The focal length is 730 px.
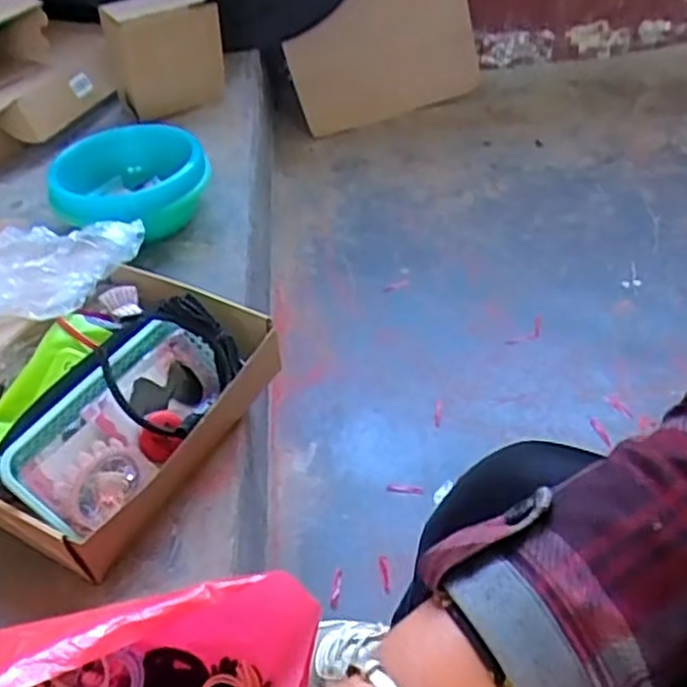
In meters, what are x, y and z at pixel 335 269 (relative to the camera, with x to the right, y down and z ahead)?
(-0.015, -0.143, 1.412)

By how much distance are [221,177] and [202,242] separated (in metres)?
0.262

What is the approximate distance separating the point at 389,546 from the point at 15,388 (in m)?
0.485

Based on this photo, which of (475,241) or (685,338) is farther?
(475,241)

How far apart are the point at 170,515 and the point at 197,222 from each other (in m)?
0.561

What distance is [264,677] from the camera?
0.543 meters

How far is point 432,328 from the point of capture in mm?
1261

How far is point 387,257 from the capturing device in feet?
4.660

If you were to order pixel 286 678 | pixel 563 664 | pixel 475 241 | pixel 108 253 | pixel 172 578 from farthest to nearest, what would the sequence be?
1. pixel 475 241
2. pixel 108 253
3. pixel 172 578
4. pixel 286 678
5. pixel 563 664

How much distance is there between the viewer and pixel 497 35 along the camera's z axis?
1.966 meters

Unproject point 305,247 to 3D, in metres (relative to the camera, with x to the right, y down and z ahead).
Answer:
(-0.077, -0.194, 1.488)

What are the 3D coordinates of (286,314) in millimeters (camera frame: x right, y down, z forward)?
(-99, -51, 1276)

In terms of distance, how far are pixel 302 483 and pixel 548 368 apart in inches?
16.45

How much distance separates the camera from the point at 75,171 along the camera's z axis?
116.5cm

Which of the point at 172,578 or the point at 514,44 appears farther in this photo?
the point at 514,44

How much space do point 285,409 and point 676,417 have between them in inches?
31.74

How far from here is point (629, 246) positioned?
4.205ft

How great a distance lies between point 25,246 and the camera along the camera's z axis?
0.941 metres

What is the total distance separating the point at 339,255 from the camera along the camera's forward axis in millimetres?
1440

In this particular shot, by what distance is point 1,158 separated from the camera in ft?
4.730

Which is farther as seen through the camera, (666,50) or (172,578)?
(666,50)

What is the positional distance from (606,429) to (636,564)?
0.744 meters

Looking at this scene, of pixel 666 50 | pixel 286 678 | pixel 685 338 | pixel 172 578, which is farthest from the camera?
pixel 666 50
